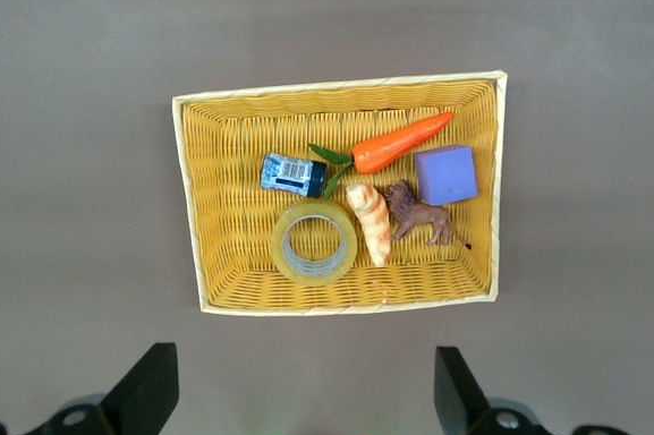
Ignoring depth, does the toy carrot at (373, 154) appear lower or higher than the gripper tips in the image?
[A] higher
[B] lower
[A]
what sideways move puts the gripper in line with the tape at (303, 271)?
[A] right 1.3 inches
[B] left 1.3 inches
[B]
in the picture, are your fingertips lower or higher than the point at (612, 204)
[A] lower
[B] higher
[A]
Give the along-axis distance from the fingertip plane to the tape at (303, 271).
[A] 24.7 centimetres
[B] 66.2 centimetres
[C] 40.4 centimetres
[C]
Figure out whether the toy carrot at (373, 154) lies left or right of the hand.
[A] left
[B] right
[B]
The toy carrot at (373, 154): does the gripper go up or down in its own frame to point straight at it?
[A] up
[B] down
[A]
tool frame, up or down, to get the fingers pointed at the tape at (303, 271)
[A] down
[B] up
[A]
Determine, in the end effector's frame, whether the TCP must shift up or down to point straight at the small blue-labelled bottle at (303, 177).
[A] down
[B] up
[B]
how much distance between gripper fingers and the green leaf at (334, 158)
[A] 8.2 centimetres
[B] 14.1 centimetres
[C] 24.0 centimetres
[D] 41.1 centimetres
[D]
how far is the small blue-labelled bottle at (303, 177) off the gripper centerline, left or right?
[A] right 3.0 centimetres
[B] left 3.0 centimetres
[B]
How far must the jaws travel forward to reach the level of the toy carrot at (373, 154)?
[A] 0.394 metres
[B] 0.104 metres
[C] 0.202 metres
[A]
